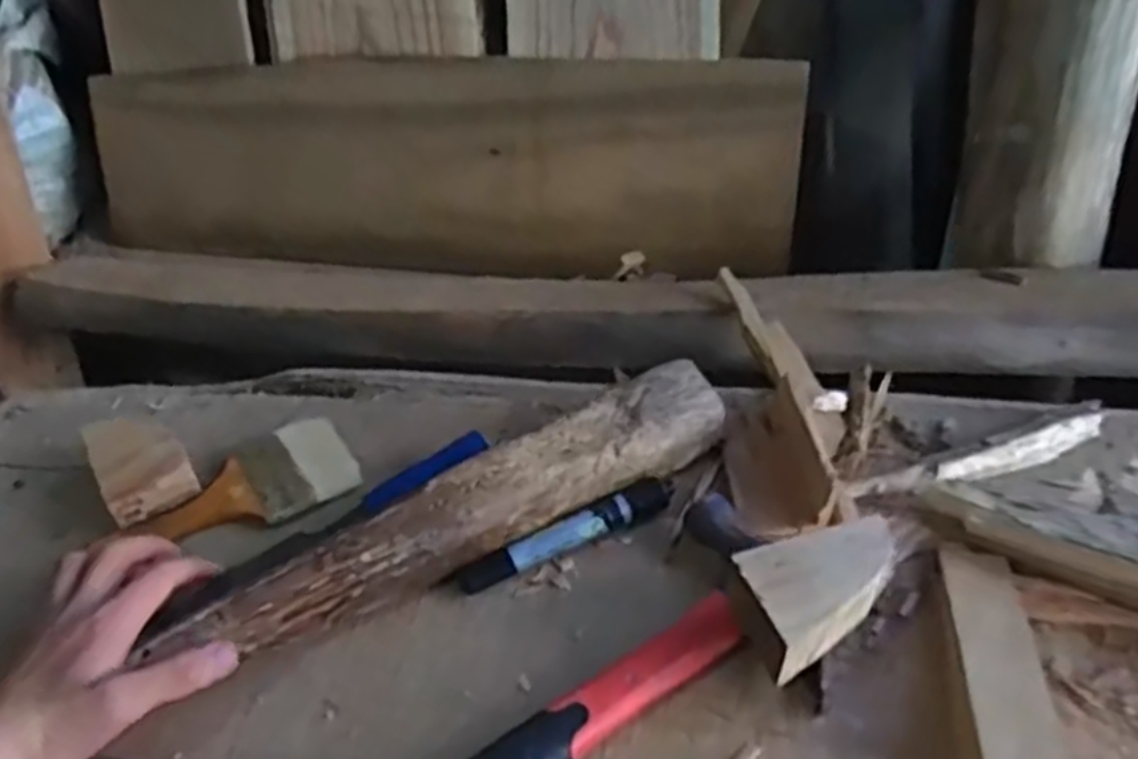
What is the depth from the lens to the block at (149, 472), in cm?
62.3
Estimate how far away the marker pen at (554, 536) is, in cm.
56.2
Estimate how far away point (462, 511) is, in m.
0.534
